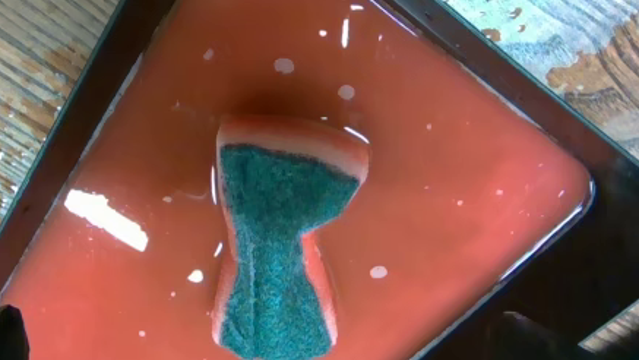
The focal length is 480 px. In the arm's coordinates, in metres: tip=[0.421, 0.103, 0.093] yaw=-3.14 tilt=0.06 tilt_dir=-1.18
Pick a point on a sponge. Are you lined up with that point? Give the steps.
Sponge: at (293, 164)
Going straight down, the gripper lands at: (259, 188)
Gap right in the picture ~ 0.011 m
Gap up in the picture ~ 0.009 m
Picture right, in the arm's axes = (cos(yaw), sin(yaw)) = (cos(-3.14), sin(-3.14)) = (-1.000, -0.002)
Picture up, in the arm's axes = (-sin(yaw), cos(yaw)) = (0.002, -1.000)
Move = gap right * picture right + gap up * picture up = 0.011 * (-1.000, -0.002) + 0.009 * (0.002, -1.000) = (-0.011, -0.009) m
Target = tip + move = (0.421, 0.103) + (-0.011, -0.009) = (0.410, 0.094) m
Length of the move = sqrt((-0.011)**2 + (-0.009)**2) = 0.014 m
Lined up (within 0.02 m)? 0.014 < 0.02, so yes
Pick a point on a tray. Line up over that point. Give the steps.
Tray: at (611, 258)
Going straight down, the gripper lands at: (259, 188)
Gap right in the picture ~ 0.126 m
Gap up in the picture ~ -0.025 m
Picture right, in the arm's axes = (cos(yaw), sin(yaw)) = (cos(-3.14), sin(-3.14)) = (-1.000, -0.002)
Picture up, in the arm's axes = (-sin(yaw), cos(yaw)) = (0.002, -1.000)
Move = gap right * picture right + gap up * picture up = 0.126 * (-1.000, -0.002) + (-0.025) * (0.002, -1.000) = (-0.126, 0.025) m
Target = tip + move = (0.421, 0.103) + (-0.126, 0.025) = (0.295, 0.128) m
Length of the move = sqrt((-0.126)**2 + 0.025**2) = 0.128 m
Lined up before the move (within 0.02 m)? 0.128 >= 0.02, so no
